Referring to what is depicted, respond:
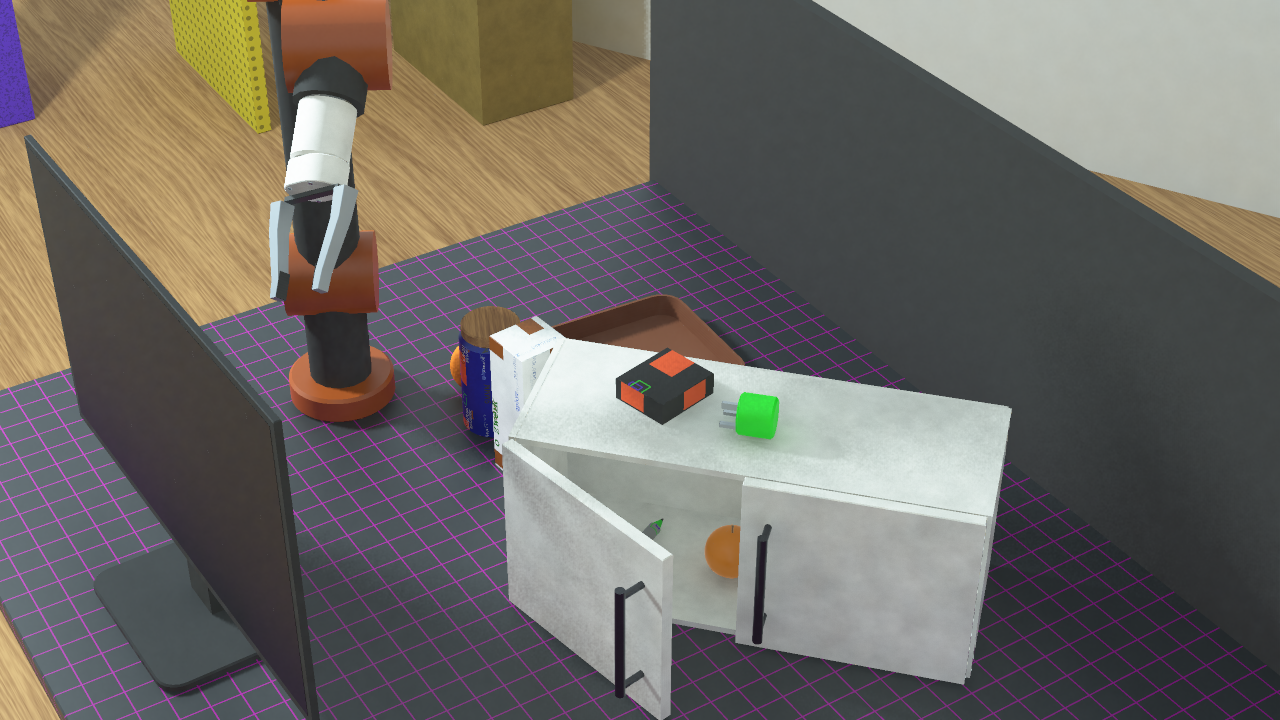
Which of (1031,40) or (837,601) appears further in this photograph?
(1031,40)

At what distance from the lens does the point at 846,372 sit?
2547 mm

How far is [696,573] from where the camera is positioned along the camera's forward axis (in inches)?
87.40

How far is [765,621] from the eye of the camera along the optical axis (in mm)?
2107

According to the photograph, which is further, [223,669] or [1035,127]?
[1035,127]

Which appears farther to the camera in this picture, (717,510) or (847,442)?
(717,510)

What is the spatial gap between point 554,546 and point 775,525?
0.764ft

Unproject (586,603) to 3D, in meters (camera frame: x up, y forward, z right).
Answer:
(-0.254, 2.060, -0.056)

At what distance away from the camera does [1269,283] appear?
6.430ft

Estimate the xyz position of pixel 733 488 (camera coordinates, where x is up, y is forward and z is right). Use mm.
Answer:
(-148, 2274, 108)

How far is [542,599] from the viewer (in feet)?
6.986

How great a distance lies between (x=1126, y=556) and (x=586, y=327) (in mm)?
762

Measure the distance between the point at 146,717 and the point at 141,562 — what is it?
236 mm

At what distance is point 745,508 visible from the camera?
202.4 centimetres

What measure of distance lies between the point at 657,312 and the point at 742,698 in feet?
2.344

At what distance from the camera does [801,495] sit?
199.6 cm

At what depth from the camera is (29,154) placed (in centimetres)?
212.0
